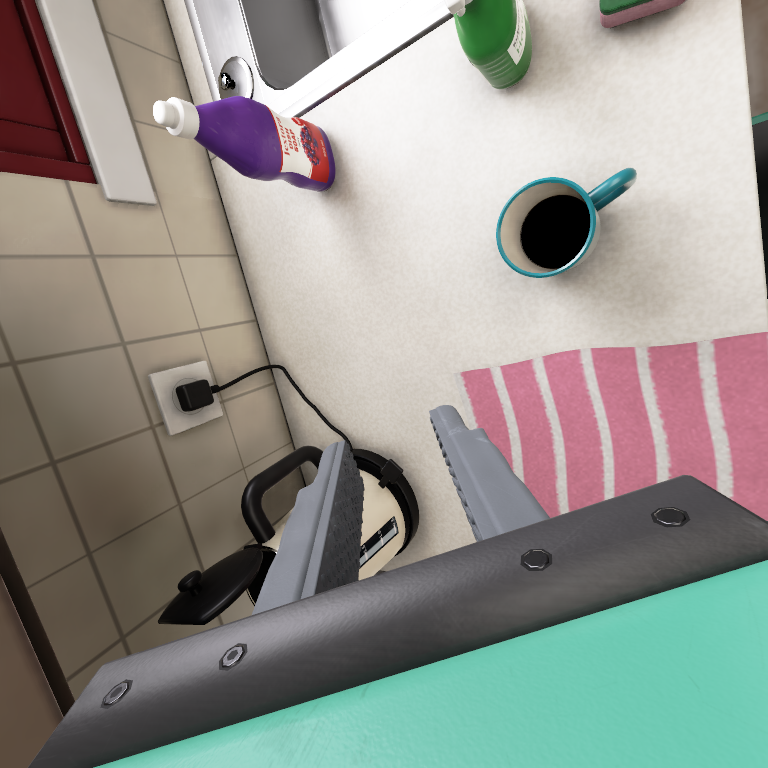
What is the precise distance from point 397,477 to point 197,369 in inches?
12.51

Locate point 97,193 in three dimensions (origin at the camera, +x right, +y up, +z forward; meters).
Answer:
(-0.350, 0.233, 0.499)

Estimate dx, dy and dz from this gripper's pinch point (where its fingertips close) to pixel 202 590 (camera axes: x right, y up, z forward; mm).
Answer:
(-190, -181, 232)

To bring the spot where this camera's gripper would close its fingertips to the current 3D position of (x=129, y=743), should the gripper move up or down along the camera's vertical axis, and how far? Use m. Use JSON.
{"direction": "down", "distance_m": 0.021}

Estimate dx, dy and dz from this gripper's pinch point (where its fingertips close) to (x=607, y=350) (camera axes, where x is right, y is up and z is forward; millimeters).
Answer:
(230, 64, 247)

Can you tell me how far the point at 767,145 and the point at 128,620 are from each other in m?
1.297

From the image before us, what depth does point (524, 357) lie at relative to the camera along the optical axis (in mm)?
476

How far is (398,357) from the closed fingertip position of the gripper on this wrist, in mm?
385

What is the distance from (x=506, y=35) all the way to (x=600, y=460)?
42.0 cm

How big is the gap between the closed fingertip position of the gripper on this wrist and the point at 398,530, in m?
0.433

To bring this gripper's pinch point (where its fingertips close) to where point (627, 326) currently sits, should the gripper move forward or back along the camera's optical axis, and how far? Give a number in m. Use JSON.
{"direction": "forward", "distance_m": 0.233}

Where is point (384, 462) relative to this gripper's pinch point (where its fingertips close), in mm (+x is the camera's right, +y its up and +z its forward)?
(-5, -88, 426)

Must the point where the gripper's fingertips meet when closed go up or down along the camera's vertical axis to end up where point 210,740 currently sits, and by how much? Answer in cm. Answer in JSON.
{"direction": "down", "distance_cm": 1.7}

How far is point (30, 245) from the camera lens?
43.7 cm

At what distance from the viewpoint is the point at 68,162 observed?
0.479 metres

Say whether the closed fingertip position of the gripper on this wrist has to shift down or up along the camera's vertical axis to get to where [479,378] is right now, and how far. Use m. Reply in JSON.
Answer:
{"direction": "up", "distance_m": 0.036}

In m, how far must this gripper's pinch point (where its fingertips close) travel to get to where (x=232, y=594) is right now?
0.306

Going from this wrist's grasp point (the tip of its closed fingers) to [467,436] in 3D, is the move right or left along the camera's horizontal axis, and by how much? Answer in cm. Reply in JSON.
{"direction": "right", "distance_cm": 2.3}

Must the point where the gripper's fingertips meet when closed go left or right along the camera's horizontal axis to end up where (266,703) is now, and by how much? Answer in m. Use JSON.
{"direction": "left", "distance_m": 0.021}

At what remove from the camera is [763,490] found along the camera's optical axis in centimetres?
39.5
